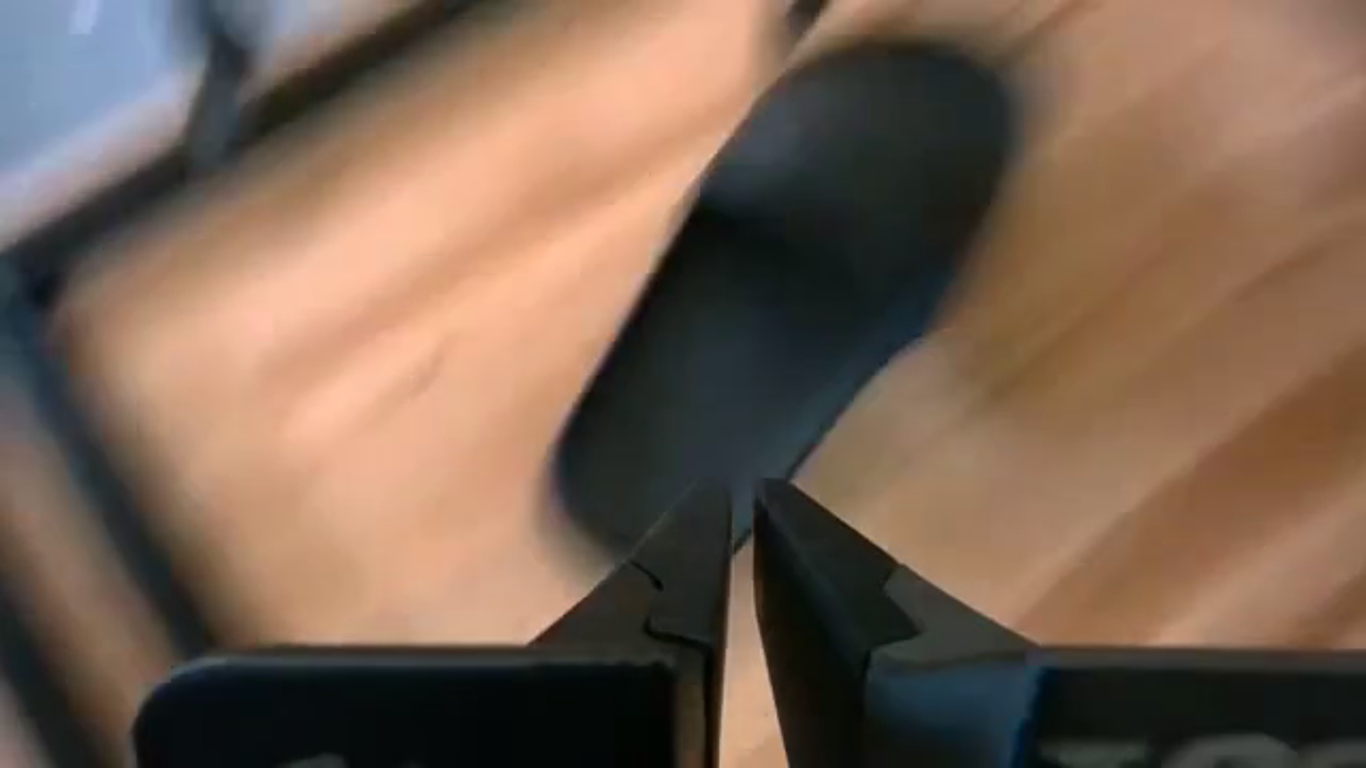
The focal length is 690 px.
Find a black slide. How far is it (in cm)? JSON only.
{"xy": [814, 257], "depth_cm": 28.8}
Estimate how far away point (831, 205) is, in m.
0.29
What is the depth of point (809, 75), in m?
0.30
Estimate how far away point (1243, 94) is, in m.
0.31
